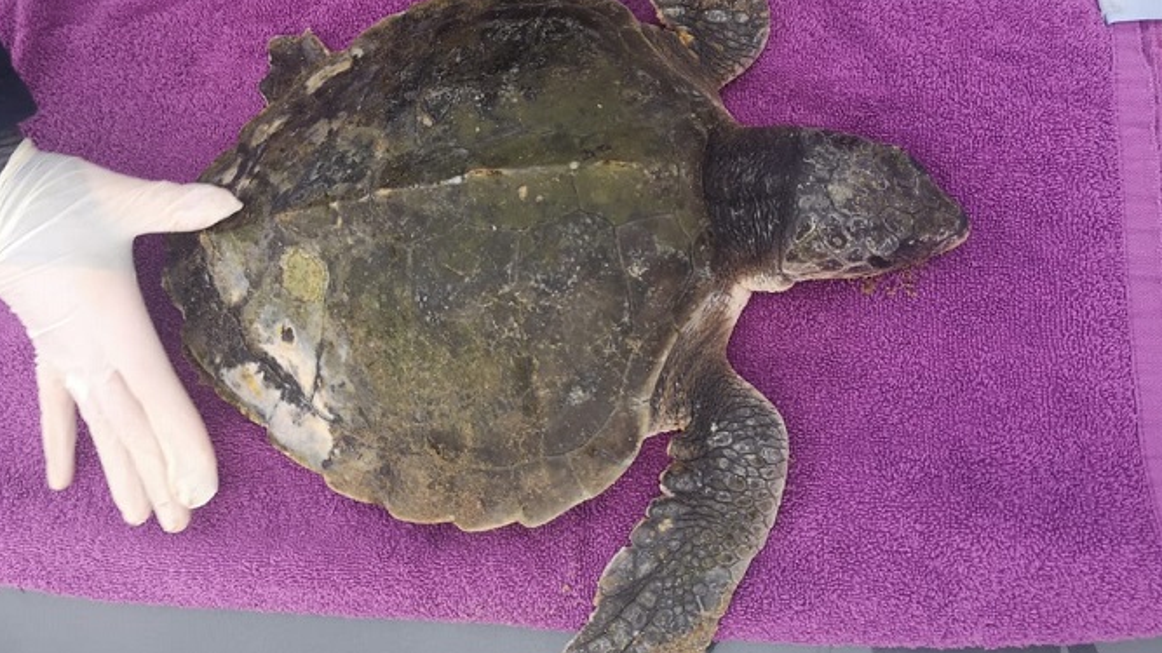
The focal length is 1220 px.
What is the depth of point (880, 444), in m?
0.556
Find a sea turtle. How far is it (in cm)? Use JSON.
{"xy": [542, 263], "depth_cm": 52.1}
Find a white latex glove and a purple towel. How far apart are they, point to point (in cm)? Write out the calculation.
White latex glove: at (100, 323), depth: about 54.5 cm
Purple towel: at (878, 389), depth: about 56.4 cm
Difference in the image plane: about 35.6 cm
Depth difference = 56.4 - 54.5 = 1.9 cm
Total distance = sqrt(difference in the image plane^2 + depth difference^2) = sqrt(35.6^2 + 1.9^2) = 35.7 cm
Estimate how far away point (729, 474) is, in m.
0.533
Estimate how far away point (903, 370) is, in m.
0.565
